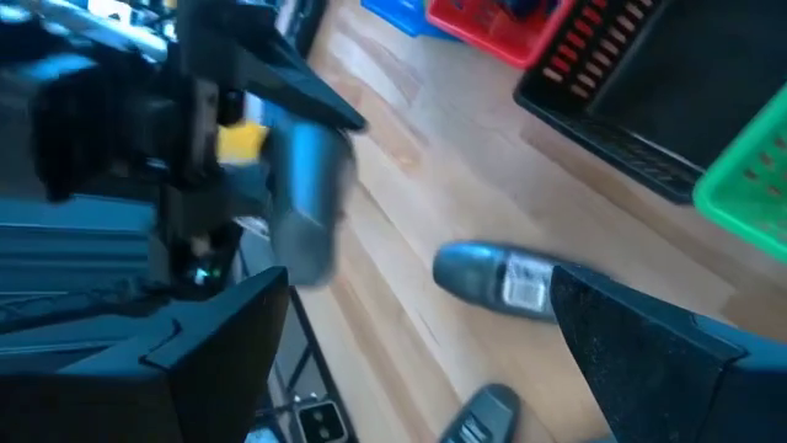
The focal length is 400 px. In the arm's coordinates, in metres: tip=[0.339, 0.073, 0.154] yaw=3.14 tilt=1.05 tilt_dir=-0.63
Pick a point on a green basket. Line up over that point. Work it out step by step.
Green basket: at (742, 186)
Spot straight below the gripper: (677, 291)
Offset right in the picture: about 0.041 m
Offset up in the picture: about 0.040 m
Picture right, in the arm's axes = (cos(yaw), sin(yaw)) = (cos(3.14), sin(3.14)) = (-1.000, 0.002)
Picture up, in the arm's axes = (-sin(yaw), cos(yaw)) = (-0.002, -1.000)
Move = offset right * picture right + offset up * picture up = 0.041 * (-1.000, 0.002) + 0.040 * (-0.002, -1.000) = (-0.041, -0.040) m
Goal = tip + move = (0.339, 0.073) + (-0.041, -0.040) = (0.298, 0.033) m
Distance to move = sqrt((-0.041)^2 + (-0.040)^2) = 0.057 m
Lined up to begin with (within 0.02 m)? 0.057 >= 0.02, so no
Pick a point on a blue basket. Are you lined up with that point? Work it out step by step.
Blue basket: at (411, 25)
Spot straight below the gripper: (677, 291)
Offset right in the picture: about -0.145 m
Offset up in the picture: about 0.212 m
Picture right, in the arm's axes = (cos(yaw), sin(yaw)) = (cos(3.14), sin(3.14)) = (-1.000, 0.002)
Picture up, in the arm's axes = (-sin(yaw), cos(yaw)) = (-0.002, -1.000)
Move = offset right * picture right + offset up * picture up = -0.145 * (-1.000, 0.002) + 0.212 * (-0.002, -1.000) = (0.145, -0.212) m
Goal = tip + move = (0.339, 0.073) + (0.145, -0.212) = (0.484, -0.139) m
Distance to move = sqrt(0.145^2 + (-0.212)^2) = 0.257 m
Lined up (within 0.02 m)? 0.257 >= 0.02, so no
